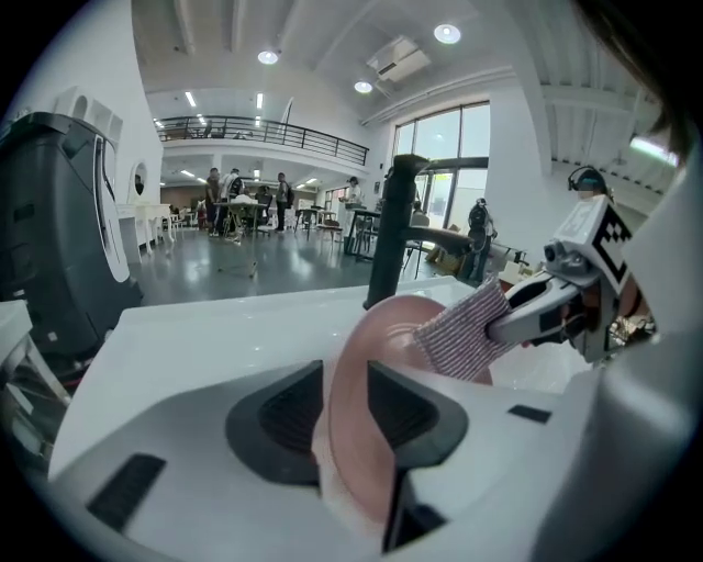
* **scrubber pixel:** [466, 330]
* **farther item, the spot at [286, 165] vs the spot at [471, 307]:** The spot at [286, 165].
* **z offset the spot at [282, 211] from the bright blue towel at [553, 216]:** No bright blue towel in view.
